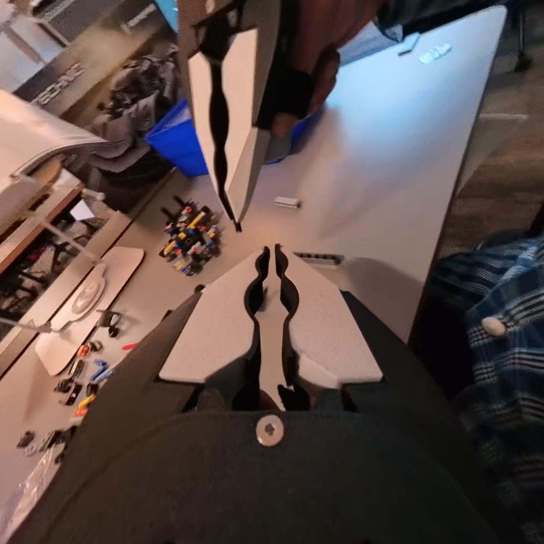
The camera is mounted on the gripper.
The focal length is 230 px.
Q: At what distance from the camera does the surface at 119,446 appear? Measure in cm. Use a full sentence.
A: The surface at 119,446 lies at roughly 5.0 cm from the camera.
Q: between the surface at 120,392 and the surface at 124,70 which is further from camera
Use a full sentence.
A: From the camera's viewpoint, the farther of the surface at 120,392 and the surface at 124,70 is the surface at 124,70.
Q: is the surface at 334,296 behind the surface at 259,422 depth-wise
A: Yes
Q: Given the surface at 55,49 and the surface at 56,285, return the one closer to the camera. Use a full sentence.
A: Comparing the surface at 55,49 with the surface at 56,285, the nearer to the camera is the surface at 56,285.
